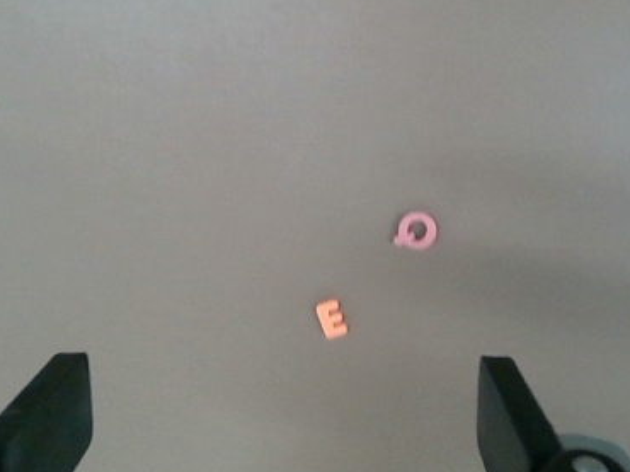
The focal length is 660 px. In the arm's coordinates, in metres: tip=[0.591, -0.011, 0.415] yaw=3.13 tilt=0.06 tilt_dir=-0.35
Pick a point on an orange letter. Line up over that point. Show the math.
Orange letter: pixel (332, 324)
Spot straight below the gripper: (341, 180)
Gap right in the picture ≈ -0.009 m
Gap up in the picture ≈ -0.131 m
Picture right, in the arm's axes = (cos(yaw), sin(yaw)) = (cos(3.13), sin(3.13)) = (-1.000, 0.012)
Picture up, in the arm's axes = (-sin(yaw), cos(yaw)) = (-0.012, -1.000)
Move = gap right × picture right + gap up × picture up = -0.009 × (-1.000, 0.012) + (-0.131) × (-0.012, -1.000) = (0.011, 0.131) m
New position = tip + move = (0.591, -0.011) + (0.011, 0.131) = (0.602, 0.120) m
Length of the move = √(0.011² + 0.131²) = 0.131 m
Lined up before the move (within 0.02 m)? 0.131 ≥ 0.02, so no
